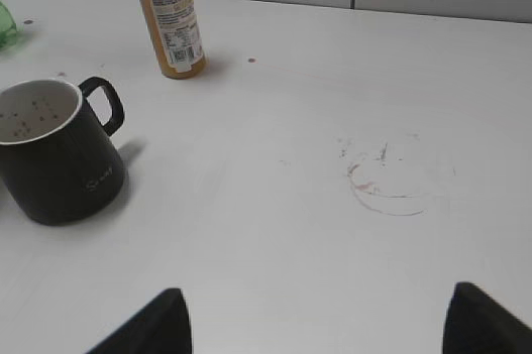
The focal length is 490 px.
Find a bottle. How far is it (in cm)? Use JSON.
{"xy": [172, 19], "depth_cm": 49.4}
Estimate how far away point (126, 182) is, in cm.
44.5
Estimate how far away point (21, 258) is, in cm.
39.2
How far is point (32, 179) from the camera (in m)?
0.370
